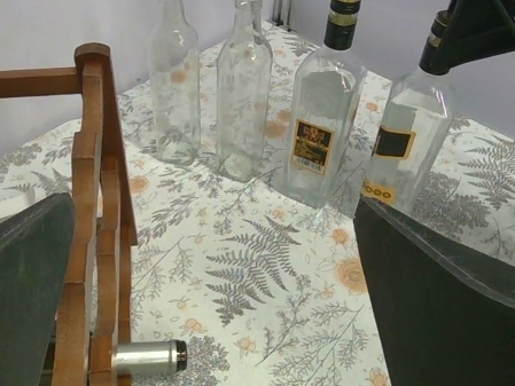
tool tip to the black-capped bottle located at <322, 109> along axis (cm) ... 29.3
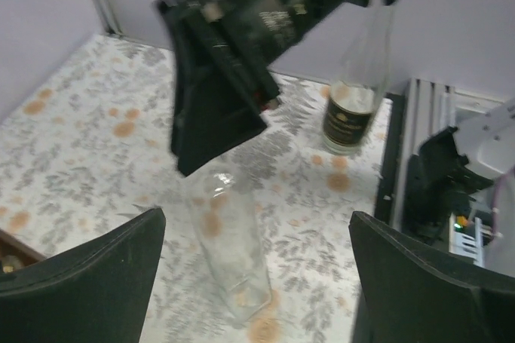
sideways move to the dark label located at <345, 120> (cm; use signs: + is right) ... 12.9
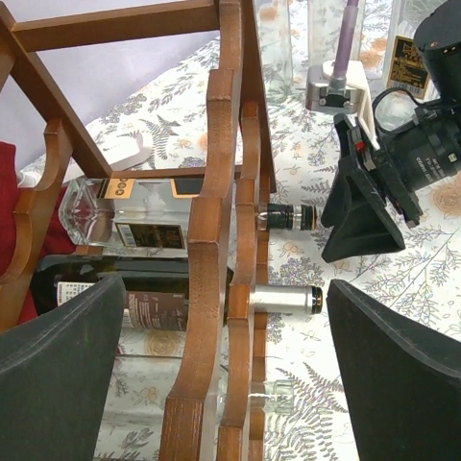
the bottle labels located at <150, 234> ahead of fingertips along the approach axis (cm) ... 20.9
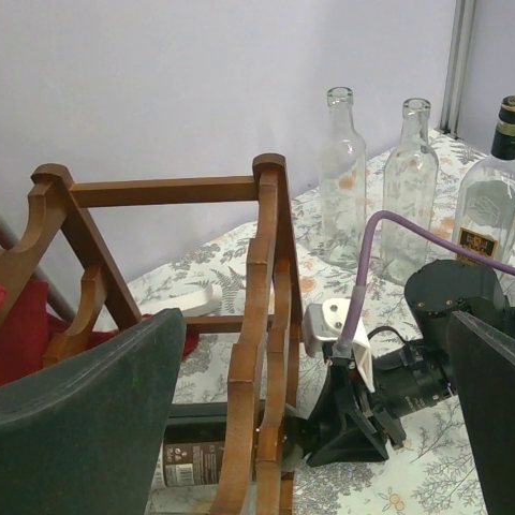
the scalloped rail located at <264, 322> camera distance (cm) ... 31.5
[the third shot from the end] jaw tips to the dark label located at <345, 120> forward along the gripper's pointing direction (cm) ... 30.5
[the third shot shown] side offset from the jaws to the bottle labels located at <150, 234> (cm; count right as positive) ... -8.9
